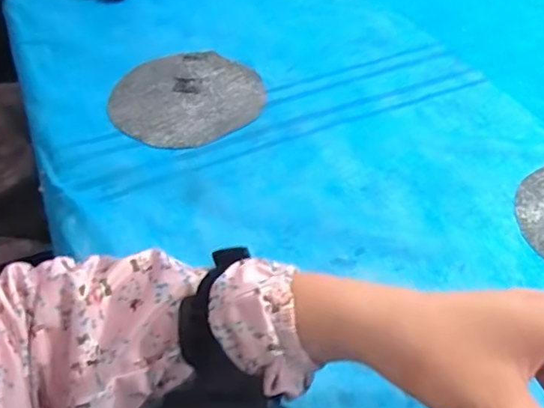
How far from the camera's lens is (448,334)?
23.6 centimetres

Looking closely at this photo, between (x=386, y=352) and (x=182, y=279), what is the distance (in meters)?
0.110

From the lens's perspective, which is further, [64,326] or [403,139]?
[403,139]

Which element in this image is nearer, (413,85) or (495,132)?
(495,132)

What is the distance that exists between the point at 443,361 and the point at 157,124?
368 millimetres

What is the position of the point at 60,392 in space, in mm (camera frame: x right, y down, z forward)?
(-115, 103, 305)

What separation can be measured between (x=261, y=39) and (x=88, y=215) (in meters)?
0.293

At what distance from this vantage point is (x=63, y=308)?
0.303 meters

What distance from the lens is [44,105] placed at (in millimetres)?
559

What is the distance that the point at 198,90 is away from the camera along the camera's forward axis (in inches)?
22.05

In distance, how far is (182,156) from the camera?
1.611ft

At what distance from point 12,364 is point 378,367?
18.7 cm

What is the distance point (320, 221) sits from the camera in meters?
0.432

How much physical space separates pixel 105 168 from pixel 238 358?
26.9cm

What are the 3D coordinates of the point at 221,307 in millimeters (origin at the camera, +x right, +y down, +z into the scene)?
(-24, 49, 268)

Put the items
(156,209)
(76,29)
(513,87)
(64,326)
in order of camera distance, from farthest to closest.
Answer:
(76,29), (513,87), (156,209), (64,326)

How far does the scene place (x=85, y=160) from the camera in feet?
1.610

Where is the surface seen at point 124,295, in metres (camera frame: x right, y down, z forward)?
(-0.080, 0.049, 0.303)

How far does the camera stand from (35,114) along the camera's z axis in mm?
550

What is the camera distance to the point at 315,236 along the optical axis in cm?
42.3

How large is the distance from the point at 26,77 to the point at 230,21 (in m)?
0.234

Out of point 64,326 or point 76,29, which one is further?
point 76,29

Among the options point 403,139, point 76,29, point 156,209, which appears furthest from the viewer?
point 76,29
